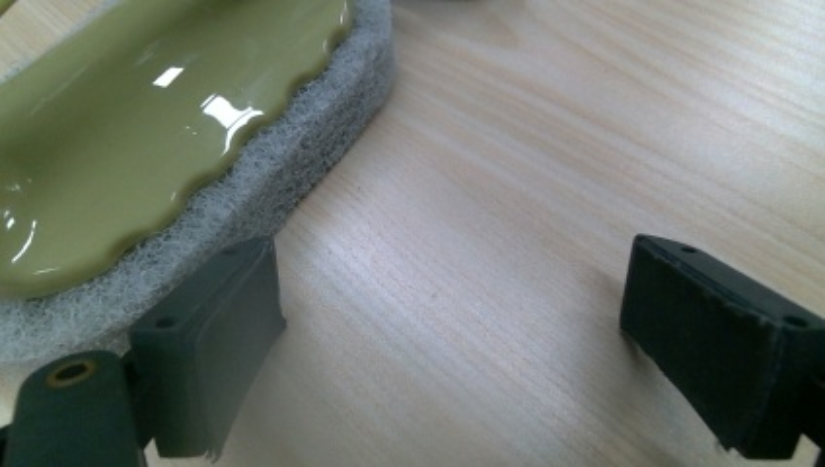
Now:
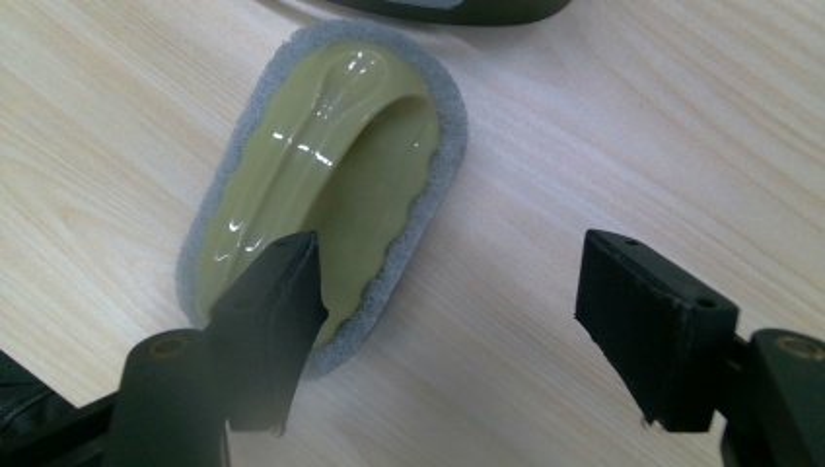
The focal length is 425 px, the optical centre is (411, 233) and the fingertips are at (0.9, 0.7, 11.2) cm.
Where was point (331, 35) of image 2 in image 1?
out of view
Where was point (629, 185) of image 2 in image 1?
[606, 146]
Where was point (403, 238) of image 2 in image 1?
[271, 129]
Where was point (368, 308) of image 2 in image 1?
[187, 226]
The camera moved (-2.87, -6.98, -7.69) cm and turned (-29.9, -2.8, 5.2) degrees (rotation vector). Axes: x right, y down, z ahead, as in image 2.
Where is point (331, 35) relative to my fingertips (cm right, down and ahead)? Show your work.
Match in image 1: out of view, so can't triangulate
Estimated depth ≈ 14.8 cm
Right of the camera = (x − centre x) × depth / focal length = (331 − 411) × 14.8 / 425 = -2.8 cm
Down from the camera = (y − centre y) × depth / focal length = (35 − 233) × 14.8 / 425 = -6.9 cm
Offset = (right, down, depth) − fingertips = (-2.8, -6.9, 14.8) − (0.9, 0.7, 11.2) = (-3.7, -7.6, 3.6) cm
Would closing now pinch that exact spot? no
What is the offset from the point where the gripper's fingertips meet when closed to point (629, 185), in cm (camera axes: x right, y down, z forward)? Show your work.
Match in image 1: (606, 146)
Lens distortion: small
With the camera's turn undone = (606, 146) rotated by (29.9, 2.8, -5.2) degrees = (678, -179)
Parallax in y = -179 − 185 = -364 px
Pixels from centre = -179 − 233 = -412 px
Depth = (focal length × move down − pixels from centre × move ahead) / parallax = (425 × (-6.98) − (-412) × (-7.69)) / (-364) = (-2966.5 − 3168.28) / (-364) = -6134.78 / (-364) = 16.9 cm
Right of the camera = (x − centre x) × depth / focal length = (629 − 411) × 16.9 / 425 = 8.7 cm
Down from the camera = (y − centre y) × depth / focal length = (185 − 233) × 16.9 / 425 = -1.9 cm
Offset = (right, down, depth) − fingertips = (8.7, -1.9, 16.9) − (0.9, 0.7, 11.2) = (7.8, -2.6, 5.7) cm
Would closing now pinch that exact spot? no
